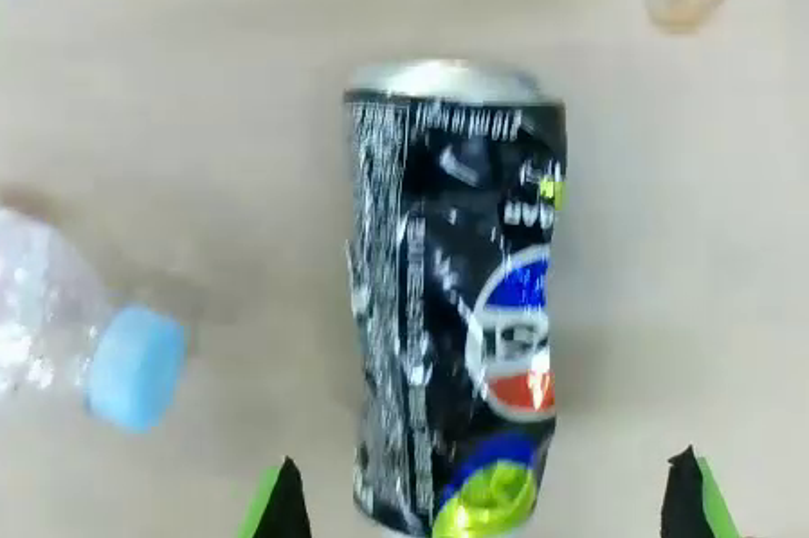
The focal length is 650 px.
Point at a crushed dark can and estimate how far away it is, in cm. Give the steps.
Position in the image: (458, 317)
Opposite edges: (350, 306), (546, 306)
Size in pixels = 546 − 350 = 196 px
Physical size ≈ 4.6 cm
Distance = focal length × physical size ÷ size in pixels = 650 × 4.6 ÷ 196 = 15.3 cm
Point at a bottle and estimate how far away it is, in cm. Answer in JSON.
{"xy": [17, 306], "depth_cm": 14.1}
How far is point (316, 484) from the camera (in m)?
0.204
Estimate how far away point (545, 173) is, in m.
0.136
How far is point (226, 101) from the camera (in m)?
0.169
